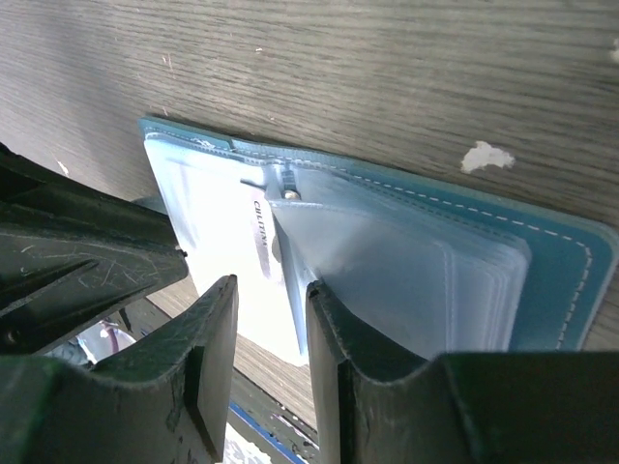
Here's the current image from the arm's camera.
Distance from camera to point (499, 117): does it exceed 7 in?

nope

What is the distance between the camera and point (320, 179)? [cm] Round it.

approximately 12 cm

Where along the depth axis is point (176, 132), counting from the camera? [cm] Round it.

approximately 15 cm

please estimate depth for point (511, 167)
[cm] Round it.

approximately 9 cm

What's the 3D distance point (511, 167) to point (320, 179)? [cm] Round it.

approximately 5 cm

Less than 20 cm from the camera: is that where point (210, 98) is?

yep

